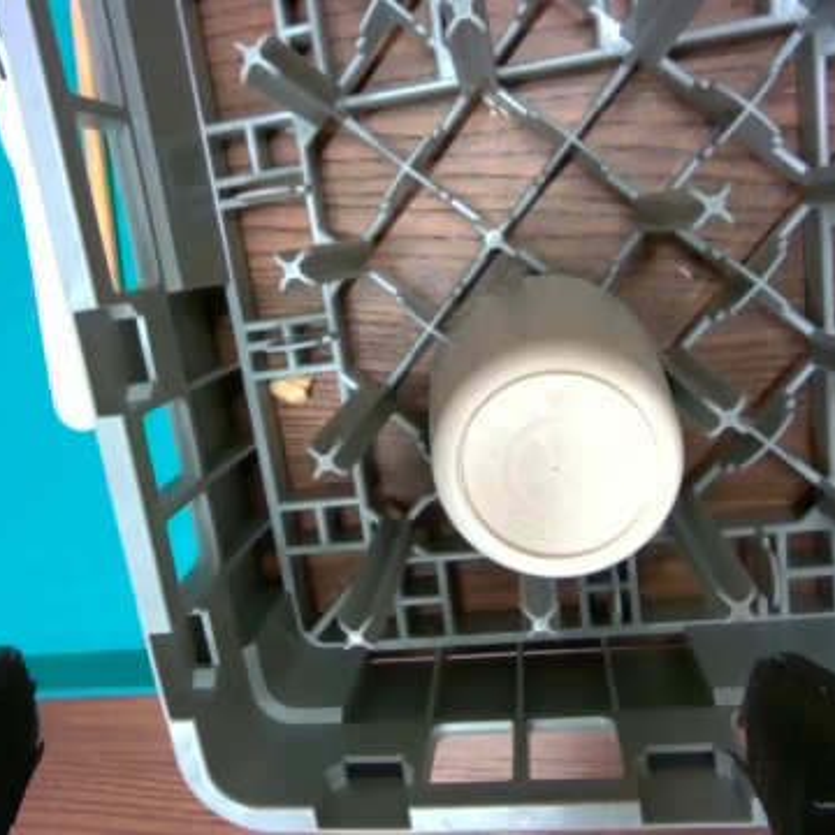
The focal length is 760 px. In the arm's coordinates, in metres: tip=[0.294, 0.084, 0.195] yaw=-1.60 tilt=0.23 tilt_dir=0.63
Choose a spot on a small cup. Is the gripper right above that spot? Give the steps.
Small cup: pixel (557, 455)
Spot straight below the gripper: (442, 475)
Error right in the picture: about 0.026 m
Error up in the picture: about 0.006 m
Picture right, in the arm's axes = (cos(yaw), sin(yaw)) = (cos(-1.60), sin(-1.60)) = (-0.029, -1.000)
Picture up, in the arm's axes = (-sin(yaw), cos(yaw)) = (1.000, -0.029)
Move = error right * picture right + error up * picture up = 0.026 * (-0.029, -1.000) + 0.006 * (1.000, -0.029) = (0.005, -0.026) m
Target = tip + move = (0.294, 0.084) + (0.005, -0.026) = (0.299, 0.058) m
Distance to move = sqrt(0.005^2 + (-0.026)^2) = 0.026 m
Lined up (within 0.02 m)? 0.026 >= 0.02, so no
